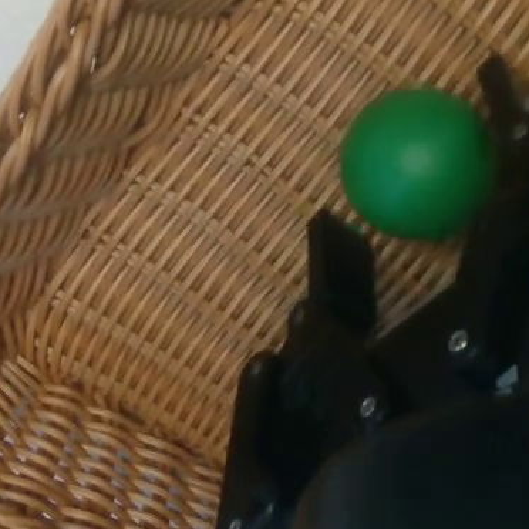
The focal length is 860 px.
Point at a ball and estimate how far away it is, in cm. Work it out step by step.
Pixel: (417, 162)
Opposite edges: (417, 88), (417, 239)
Size in the image = 239 - 88 = 151 px
Physical size ≈ 4.2 cm
Distance = focal length * physical size / size in the image = 860 * 4.2 / 151 = 23.9 cm
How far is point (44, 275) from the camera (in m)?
0.28
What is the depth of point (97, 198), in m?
0.27
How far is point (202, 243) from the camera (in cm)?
28.5
